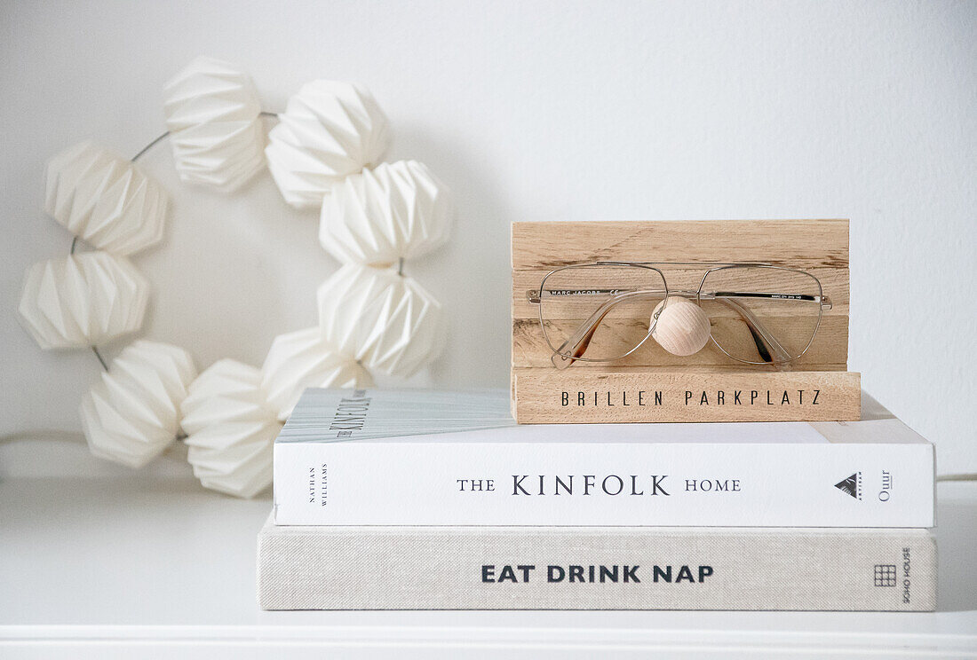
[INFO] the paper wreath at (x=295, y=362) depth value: 620 mm.
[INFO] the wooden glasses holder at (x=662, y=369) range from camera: 515 mm.
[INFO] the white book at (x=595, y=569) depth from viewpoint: 471 mm.
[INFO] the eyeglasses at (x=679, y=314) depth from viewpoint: 491 mm.
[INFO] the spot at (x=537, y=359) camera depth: 517 mm.
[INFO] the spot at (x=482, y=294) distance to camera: 659 mm.
